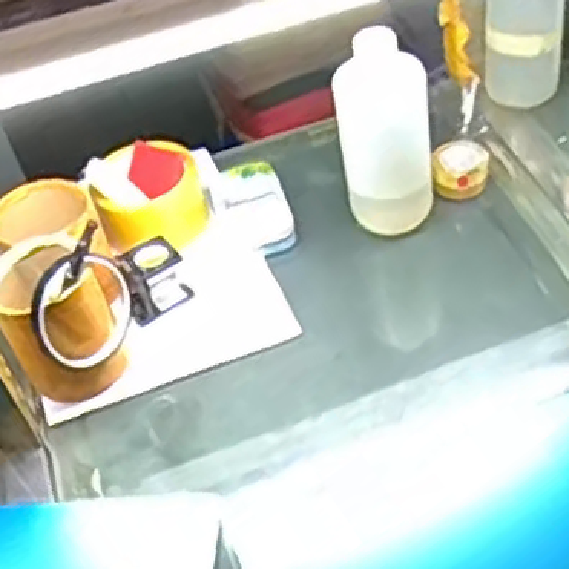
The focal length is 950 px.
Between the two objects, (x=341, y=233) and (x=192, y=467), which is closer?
(x=192, y=467)

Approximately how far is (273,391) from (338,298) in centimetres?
14.6

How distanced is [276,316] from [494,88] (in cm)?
37.6

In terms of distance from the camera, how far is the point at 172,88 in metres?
1.935

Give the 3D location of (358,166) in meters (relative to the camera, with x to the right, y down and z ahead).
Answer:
(0.065, -0.101, 0.846)

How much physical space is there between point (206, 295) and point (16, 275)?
163 mm

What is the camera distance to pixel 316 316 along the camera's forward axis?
2.704 ft

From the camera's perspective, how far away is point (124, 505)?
0.702m

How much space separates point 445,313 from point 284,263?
0.154m

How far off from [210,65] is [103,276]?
3.479 feet

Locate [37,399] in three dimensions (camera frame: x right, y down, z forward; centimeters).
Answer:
(-19.9, 9.4, 78.1)

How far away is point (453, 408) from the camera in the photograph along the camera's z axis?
0.755 m

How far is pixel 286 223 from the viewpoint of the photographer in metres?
0.883

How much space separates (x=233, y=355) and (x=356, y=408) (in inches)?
4.70

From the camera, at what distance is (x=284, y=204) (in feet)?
2.955

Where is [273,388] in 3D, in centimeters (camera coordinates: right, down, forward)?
(-0.8, 8.2, 74.1)

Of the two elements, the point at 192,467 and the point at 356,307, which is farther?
the point at 356,307

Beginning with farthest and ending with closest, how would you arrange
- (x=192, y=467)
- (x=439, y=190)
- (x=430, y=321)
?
1. (x=439, y=190)
2. (x=430, y=321)
3. (x=192, y=467)

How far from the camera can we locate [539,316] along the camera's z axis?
76.8cm

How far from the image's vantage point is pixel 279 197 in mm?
907

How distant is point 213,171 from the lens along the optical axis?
0.966m

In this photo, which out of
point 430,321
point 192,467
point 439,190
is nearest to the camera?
point 192,467

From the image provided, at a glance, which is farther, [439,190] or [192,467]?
[439,190]
